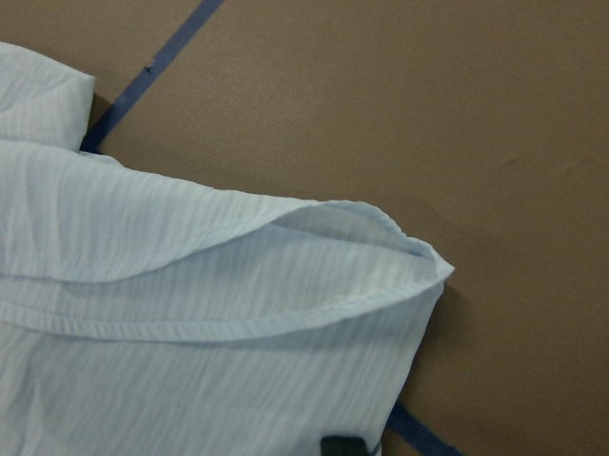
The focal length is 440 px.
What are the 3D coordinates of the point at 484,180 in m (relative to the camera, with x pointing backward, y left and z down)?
(-0.176, -0.072, -0.019)

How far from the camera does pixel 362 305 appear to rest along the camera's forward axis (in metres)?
0.156

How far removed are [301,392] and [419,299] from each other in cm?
5.5

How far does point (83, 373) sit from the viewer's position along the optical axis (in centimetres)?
17.6

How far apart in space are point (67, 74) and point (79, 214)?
8.5 cm

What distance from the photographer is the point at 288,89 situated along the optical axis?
0.202m

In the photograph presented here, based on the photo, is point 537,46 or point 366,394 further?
point 537,46

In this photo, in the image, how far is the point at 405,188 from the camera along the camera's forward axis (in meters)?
0.180

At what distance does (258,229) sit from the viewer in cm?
16.8

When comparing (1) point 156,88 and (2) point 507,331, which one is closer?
(2) point 507,331

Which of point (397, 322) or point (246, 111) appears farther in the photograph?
point (246, 111)

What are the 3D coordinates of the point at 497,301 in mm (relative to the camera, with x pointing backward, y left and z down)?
(-163, -71, 28)

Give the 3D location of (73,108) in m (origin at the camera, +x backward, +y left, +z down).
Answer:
(-0.204, 0.108, -0.055)

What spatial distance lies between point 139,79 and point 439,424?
20.3 centimetres

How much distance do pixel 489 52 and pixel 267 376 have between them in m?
0.163

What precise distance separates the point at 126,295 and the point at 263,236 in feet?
0.204

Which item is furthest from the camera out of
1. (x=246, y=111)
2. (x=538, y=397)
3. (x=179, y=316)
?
(x=246, y=111)

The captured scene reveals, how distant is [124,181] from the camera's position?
175 millimetres

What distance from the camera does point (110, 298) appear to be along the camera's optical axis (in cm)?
17.9

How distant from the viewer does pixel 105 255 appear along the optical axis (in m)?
0.176

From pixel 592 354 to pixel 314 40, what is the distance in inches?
6.78

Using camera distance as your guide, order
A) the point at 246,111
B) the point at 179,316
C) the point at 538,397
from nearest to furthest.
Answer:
the point at 538,397 → the point at 179,316 → the point at 246,111

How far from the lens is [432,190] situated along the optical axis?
17.8 cm
